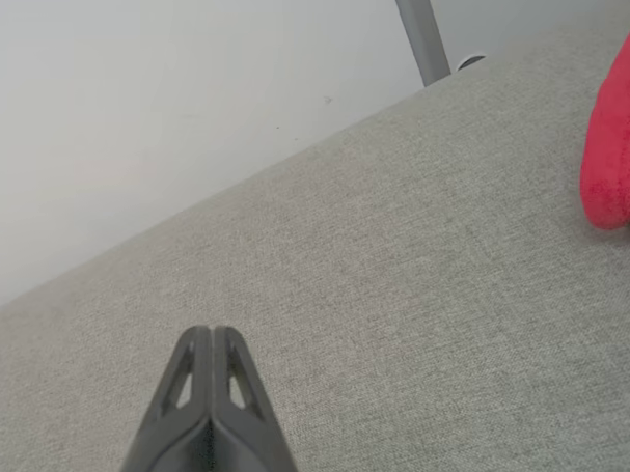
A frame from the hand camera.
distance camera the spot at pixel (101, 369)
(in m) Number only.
0.277
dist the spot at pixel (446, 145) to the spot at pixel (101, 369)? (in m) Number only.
0.236
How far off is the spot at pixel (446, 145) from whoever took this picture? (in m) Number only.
0.312
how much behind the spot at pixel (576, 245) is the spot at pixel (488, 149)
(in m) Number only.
0.072
